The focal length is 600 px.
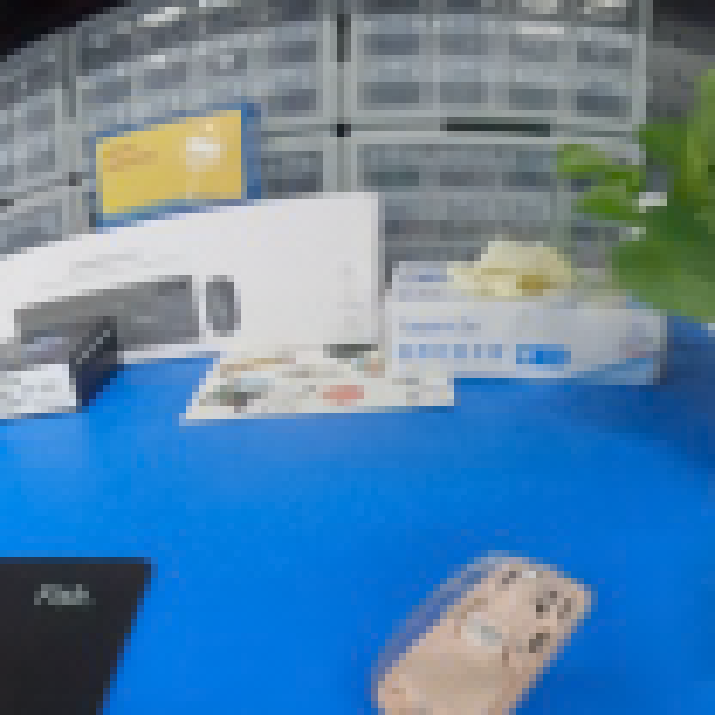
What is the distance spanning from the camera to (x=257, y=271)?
54.3 centimetres

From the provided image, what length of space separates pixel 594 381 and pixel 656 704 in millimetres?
311

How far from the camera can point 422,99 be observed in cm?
53.6

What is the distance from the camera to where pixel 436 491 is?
0.345 m

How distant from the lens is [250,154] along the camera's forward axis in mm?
522

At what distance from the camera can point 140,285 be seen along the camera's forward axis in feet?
1.824

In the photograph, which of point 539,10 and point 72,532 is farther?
point 539,10

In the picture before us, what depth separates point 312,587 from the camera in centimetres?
28.0

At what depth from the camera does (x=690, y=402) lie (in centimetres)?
43.3

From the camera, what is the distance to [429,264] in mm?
549

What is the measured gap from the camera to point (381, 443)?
1.317ft

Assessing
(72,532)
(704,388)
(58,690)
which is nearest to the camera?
(58,690)

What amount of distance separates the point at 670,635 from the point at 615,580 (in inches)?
1.68

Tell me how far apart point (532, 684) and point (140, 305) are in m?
0.491

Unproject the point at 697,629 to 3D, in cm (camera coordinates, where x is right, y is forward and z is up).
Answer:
(15.6, 22.4, -11.9)

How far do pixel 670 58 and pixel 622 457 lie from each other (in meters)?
0.559

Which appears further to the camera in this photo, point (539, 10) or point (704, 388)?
point (539, 10)

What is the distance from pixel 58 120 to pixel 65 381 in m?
0.305

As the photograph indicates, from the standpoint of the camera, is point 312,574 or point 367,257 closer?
point 312,574

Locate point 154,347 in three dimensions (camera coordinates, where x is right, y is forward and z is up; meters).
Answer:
(-0.202, 0.580, 0.019)

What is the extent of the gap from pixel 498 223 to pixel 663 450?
297mm

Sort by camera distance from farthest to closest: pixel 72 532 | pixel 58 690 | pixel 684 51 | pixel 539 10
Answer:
pixel 684 51
pixel 539 10
pixel 72 532
pixel 58 690

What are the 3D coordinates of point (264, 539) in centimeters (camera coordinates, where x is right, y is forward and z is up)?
(-5.3, 31.8, -9.7)
